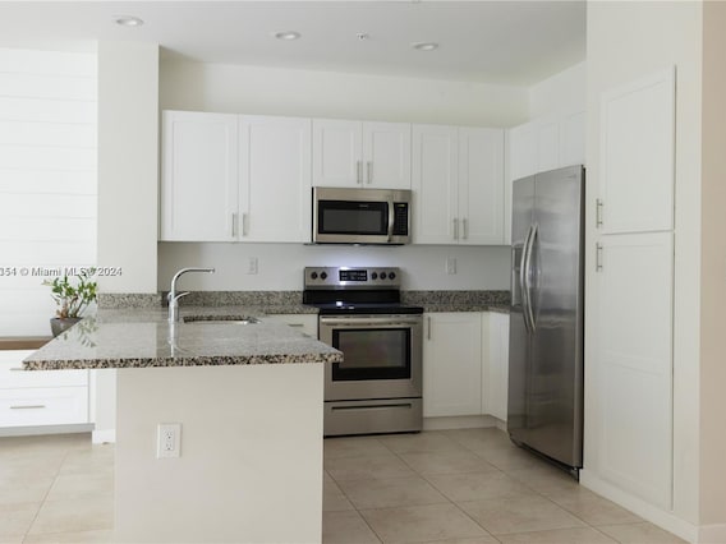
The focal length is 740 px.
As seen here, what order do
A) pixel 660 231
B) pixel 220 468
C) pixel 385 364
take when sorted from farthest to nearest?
pixel 385 364
pixel 660 231
pixel 220 468

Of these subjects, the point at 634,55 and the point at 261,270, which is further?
the point at 261,270

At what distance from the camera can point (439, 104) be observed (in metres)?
5.63

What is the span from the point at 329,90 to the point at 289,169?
81 centimetres

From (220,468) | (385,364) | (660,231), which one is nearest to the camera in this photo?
(220,468)

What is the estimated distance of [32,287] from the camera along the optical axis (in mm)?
5016

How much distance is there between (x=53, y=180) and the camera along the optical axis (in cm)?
503

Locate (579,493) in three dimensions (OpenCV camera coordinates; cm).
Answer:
(110, 112, 373)

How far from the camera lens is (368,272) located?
215 inches

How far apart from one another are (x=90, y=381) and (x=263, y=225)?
1.51 metres

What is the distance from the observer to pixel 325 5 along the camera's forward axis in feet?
13.2

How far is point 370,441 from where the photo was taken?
4.84 metres

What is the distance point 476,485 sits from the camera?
3874 millimetres

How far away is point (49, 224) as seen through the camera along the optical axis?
5.03m

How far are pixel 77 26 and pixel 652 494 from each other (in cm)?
405

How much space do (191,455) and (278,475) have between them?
322 millimetres

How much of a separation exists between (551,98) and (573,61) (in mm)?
448

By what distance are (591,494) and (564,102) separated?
282 cm

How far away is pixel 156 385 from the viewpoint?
8.50 feet

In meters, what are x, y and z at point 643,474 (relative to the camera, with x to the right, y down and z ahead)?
(1.28, 0.92, 3.35)

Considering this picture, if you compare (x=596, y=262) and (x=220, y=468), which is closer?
(x=220, y=468)

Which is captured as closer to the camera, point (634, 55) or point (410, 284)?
point (634, 55)

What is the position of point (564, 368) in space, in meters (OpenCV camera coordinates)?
(1.08, 0.52, 3.94)
